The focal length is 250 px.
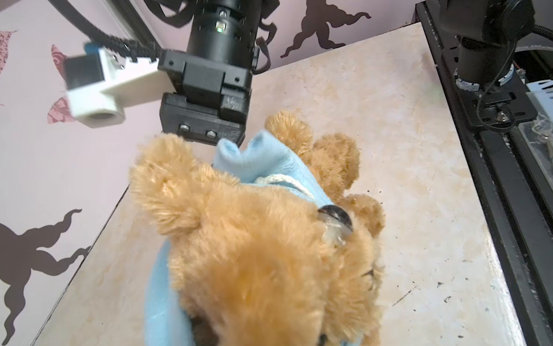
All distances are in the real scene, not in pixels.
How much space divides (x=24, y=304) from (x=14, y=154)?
0.908ft

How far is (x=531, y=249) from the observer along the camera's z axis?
0.259 metres

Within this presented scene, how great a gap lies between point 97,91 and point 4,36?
56.3 cm

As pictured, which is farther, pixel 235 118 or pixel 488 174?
pixel 488 174

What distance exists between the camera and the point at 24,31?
21.06 inches

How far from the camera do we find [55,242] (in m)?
0.529

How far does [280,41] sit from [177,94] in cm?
62.6

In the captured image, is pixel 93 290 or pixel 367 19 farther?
pixel 367 19

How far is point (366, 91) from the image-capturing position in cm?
50.5

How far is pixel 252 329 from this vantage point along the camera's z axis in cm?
6.5

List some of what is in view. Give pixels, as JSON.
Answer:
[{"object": "light-blue shirt", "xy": [161, 317]}]

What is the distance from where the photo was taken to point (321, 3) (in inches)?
25.81

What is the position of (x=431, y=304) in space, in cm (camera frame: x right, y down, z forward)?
(15.9, 12.6, 26.3)

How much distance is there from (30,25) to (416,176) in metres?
0.818

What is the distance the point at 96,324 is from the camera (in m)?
0.413

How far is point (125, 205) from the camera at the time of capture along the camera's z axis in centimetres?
59.6

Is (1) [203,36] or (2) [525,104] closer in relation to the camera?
(1) [203,36]

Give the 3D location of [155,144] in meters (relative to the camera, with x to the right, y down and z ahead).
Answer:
(-0.048, -0.011, 0.100)
